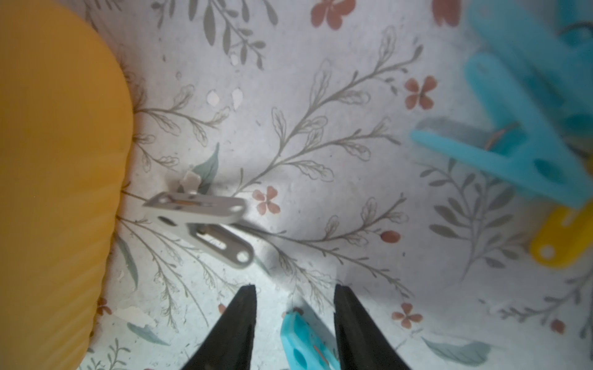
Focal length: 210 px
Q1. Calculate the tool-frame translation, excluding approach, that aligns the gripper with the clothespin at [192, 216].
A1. Go 4.7cm left and 3.2cm up.

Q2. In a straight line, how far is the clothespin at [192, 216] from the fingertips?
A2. 5.9cm from the fingertips.

